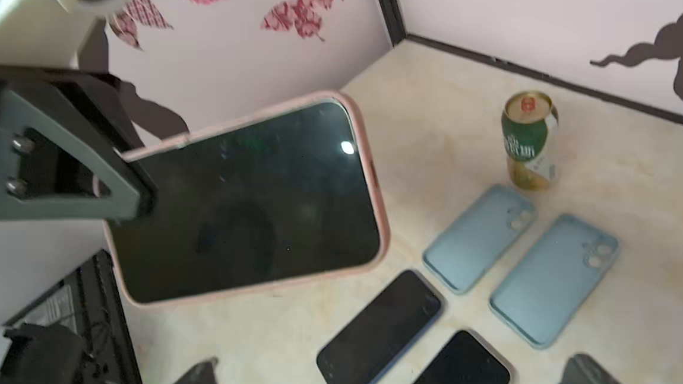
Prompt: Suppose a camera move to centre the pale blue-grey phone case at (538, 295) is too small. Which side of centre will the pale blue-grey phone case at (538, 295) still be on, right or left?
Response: right

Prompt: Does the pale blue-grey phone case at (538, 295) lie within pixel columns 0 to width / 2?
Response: no

